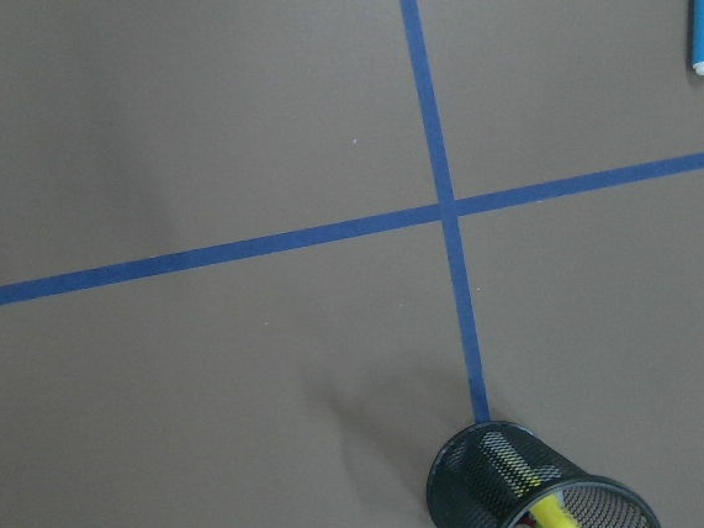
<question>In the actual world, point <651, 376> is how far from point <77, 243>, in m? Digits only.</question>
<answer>0.357</answer>
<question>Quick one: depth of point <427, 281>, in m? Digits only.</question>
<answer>0.342</answer>
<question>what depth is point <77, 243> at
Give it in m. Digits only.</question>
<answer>0.309</answer>
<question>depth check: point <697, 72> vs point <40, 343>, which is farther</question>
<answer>point <697, 72></answer>
